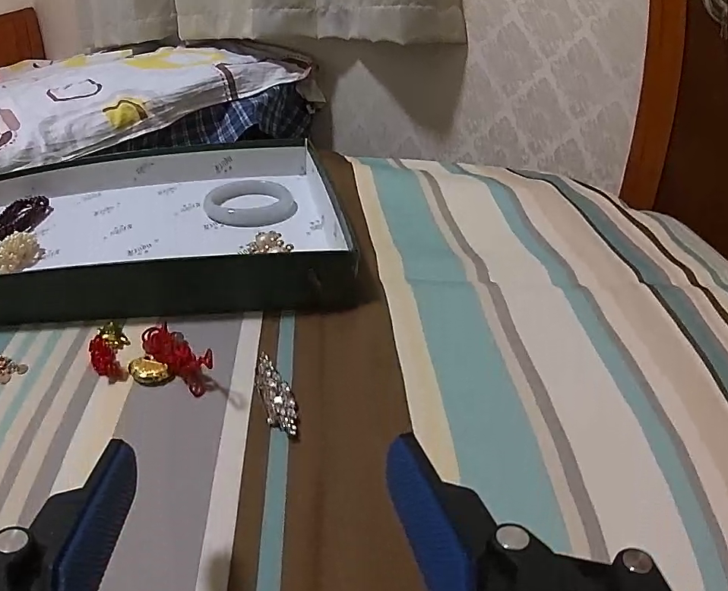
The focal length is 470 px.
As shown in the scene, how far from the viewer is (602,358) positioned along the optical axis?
239 mm

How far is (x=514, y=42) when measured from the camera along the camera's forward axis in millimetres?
721

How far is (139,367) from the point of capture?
192mm

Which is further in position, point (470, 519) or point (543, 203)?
point (543, 203)

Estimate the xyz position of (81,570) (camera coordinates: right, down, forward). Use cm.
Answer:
(-4.8, 4.9, 6.1)

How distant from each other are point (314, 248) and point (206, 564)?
0.699 ft

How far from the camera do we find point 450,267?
299 millimetres

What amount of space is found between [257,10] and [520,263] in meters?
0.878

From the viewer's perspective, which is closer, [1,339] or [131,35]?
[1,339]

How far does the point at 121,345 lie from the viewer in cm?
20.8

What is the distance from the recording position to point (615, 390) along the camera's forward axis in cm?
21.8

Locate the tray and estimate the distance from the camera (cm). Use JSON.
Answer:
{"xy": [121, 284], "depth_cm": 21.4}

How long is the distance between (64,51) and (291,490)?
2.680 meters

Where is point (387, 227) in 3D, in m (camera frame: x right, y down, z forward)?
(0.018, -0.049, 0.338)

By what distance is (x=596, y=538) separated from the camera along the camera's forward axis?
0.481ft

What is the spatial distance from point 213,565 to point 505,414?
13.6 centimetres

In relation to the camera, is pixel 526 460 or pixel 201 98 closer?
pixel 526 460

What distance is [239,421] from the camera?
181 mm
